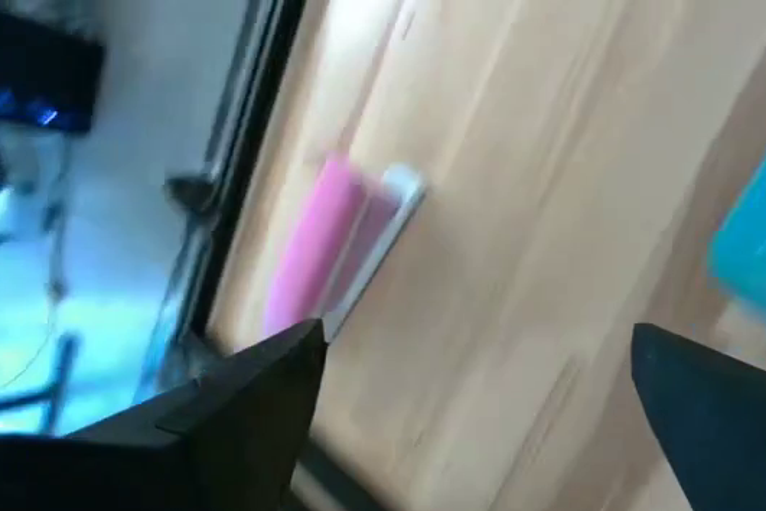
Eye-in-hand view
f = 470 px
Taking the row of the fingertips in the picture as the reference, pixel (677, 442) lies below it.
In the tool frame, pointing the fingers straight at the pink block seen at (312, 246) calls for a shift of 9.1 cm left and 3.1 cm down.
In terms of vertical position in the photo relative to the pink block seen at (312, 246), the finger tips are further down.
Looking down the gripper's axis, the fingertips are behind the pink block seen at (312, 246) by 17.2 cm.
